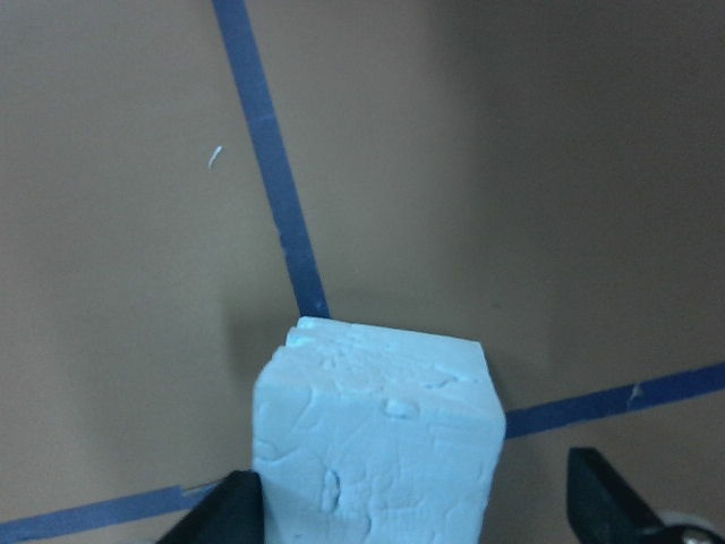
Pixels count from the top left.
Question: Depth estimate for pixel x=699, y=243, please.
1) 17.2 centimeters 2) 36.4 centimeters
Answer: 1) 17.2 centimeters

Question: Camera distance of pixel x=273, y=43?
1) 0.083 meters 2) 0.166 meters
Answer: 2) 0.166 meters

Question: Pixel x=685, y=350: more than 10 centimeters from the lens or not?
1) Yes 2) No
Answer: 1) Yes

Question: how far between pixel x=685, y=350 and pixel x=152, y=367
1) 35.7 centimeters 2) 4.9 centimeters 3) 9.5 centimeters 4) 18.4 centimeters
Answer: 4) 18.4 centimeters

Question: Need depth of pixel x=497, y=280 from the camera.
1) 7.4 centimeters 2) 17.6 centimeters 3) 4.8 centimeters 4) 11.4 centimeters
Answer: 2) 17.6 centimeters

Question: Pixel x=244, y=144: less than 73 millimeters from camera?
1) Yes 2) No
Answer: 2) No

